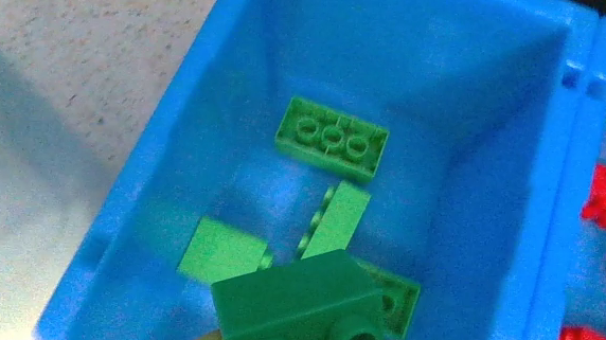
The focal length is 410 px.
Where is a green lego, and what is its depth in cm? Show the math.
Position in the image: (334, 141)
Opposite edges: (282, 122), (381, 158)
Span in the image = sqrt((381 - 282)^2 + (158 - 122)^2) = 105 px
Physical span ≈ 6.4 cm
Depth = focal length * physical span / span in the image = 410 * 6.4 / 105 = 25.0 cm
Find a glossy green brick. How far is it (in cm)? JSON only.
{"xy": [399, 290], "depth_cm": 23.1}
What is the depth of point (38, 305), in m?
0.234
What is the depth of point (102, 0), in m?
0.295
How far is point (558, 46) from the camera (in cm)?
17.5
